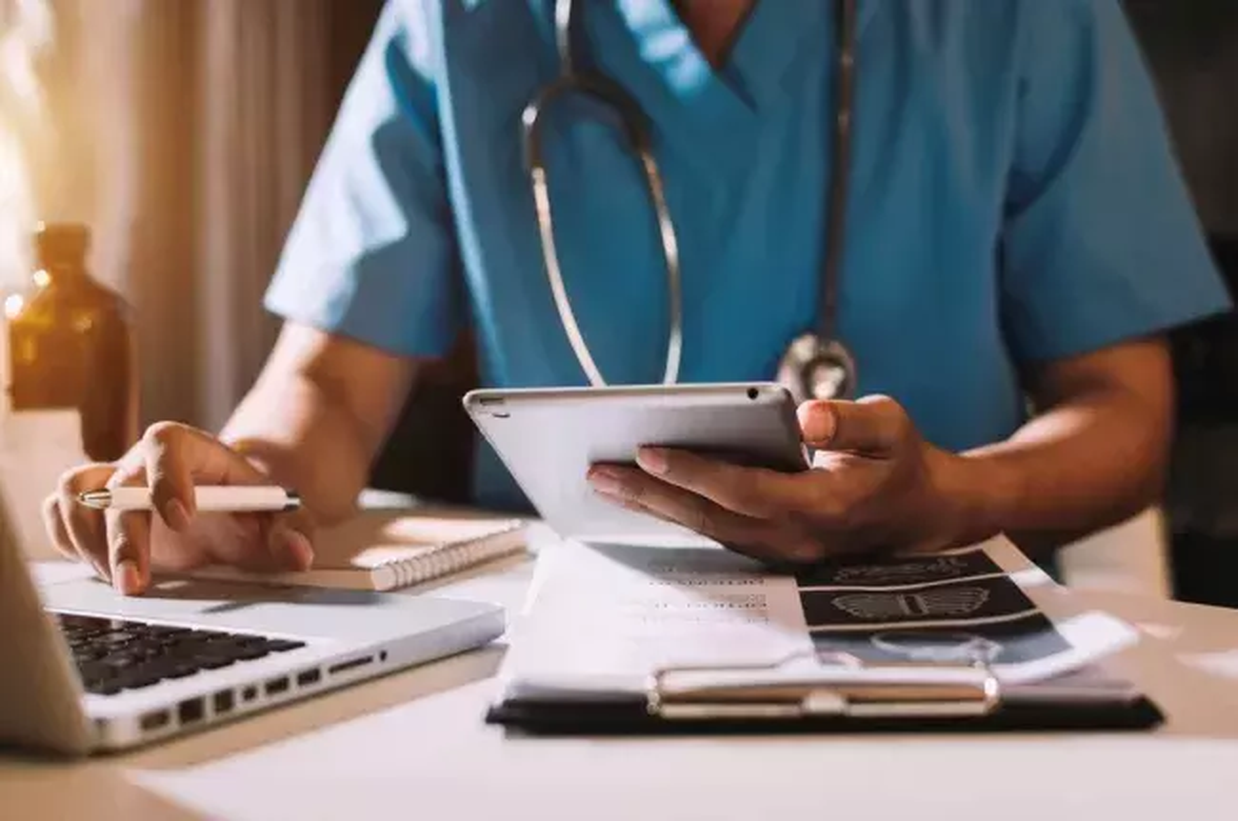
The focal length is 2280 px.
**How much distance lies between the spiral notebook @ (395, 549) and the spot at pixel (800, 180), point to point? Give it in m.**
Approx. 0.335 m.

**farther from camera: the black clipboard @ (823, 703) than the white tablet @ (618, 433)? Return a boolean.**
False

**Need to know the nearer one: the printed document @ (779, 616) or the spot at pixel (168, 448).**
The printed document @ (779, 616).

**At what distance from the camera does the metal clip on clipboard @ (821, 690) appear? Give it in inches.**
Approx. 30.0 in.

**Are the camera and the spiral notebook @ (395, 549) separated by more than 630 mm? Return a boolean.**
True

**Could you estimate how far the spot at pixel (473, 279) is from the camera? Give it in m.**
Approx. 1.320 m.

